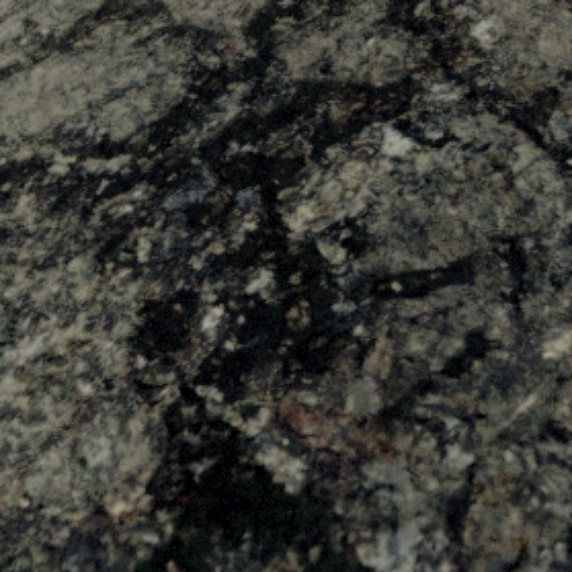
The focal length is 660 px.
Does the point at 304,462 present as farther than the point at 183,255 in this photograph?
No

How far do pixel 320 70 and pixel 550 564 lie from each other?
0.83 meters

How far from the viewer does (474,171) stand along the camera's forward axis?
1032mm

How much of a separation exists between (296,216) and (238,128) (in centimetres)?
22

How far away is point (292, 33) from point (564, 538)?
938 mm

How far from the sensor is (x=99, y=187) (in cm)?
112

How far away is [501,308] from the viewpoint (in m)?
0.92

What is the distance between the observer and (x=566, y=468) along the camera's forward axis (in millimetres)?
825

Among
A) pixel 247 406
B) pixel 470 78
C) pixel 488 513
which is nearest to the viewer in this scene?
pixel 488 513

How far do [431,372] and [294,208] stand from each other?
0.33 m

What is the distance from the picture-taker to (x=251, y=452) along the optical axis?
88 cm

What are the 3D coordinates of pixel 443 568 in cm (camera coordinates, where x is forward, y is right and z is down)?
(80, 17, 30)

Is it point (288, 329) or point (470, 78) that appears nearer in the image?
point (288, 329)

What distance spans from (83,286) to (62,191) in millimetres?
206

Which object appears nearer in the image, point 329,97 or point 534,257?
point 534,257

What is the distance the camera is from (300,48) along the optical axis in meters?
1.22

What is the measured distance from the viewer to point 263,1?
130 centimetres

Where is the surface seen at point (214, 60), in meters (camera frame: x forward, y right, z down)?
(1.24, -0.14, -0.45)

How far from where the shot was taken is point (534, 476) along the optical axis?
32.5 inches

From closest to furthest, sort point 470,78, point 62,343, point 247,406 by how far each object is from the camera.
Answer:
point 247,406 < point 62,343 < point 470,78

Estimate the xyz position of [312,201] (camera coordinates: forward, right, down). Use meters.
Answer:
(1.05, 0.04, -0.14)

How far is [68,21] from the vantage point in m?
1.36

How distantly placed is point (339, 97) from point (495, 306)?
46 centimetres
